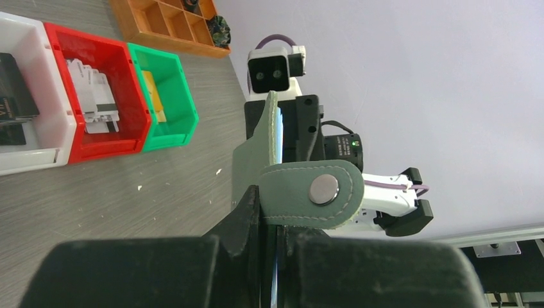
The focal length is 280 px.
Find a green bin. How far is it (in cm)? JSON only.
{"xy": [170, 128], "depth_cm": 58.3}
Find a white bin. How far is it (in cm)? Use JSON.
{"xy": [50, 131], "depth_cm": 35.8}
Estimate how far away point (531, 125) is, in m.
0.701
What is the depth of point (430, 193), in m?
0.824
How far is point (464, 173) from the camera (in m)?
0.780
